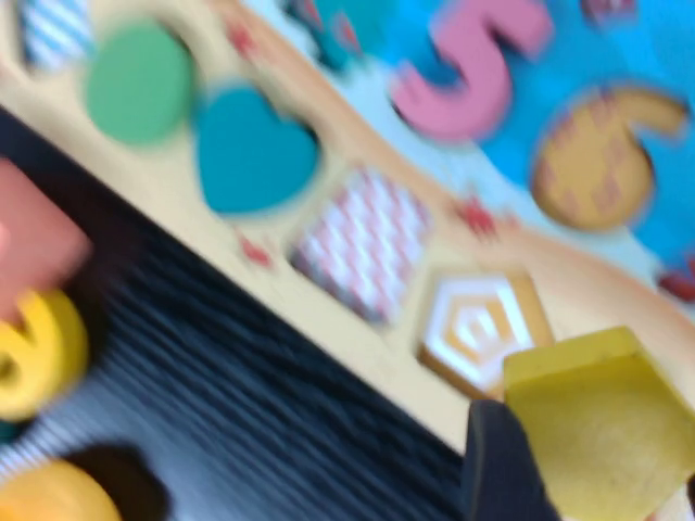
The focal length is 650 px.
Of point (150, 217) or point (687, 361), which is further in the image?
point (150, 217)

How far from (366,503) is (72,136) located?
0.14 metres

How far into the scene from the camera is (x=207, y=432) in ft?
0.65

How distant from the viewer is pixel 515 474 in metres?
0.09

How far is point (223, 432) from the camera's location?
19.7 cm

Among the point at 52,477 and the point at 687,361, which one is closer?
the point at 687,361

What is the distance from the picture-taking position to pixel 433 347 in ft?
0.57

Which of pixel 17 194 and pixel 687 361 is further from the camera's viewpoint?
pixel 17 194

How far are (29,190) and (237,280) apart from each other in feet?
0.23

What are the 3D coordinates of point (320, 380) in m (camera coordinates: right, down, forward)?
(-0.005, 0.032, 0.188)

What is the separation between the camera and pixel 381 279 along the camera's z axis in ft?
0.58

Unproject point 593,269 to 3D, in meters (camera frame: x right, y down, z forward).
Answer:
(0.063, 0.000, 0.163)

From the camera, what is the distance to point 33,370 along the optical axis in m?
0.20

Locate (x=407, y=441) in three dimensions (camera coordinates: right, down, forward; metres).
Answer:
(0.019, 0.048, 0.181)

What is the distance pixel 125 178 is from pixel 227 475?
3.71 inches

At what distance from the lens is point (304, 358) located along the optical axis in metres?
0.19

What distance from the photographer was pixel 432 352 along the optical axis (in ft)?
0.57

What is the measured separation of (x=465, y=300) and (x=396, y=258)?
0.83 inches

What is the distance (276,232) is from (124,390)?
72 mm

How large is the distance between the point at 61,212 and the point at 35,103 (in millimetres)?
35

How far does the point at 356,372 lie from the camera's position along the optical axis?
183 mm
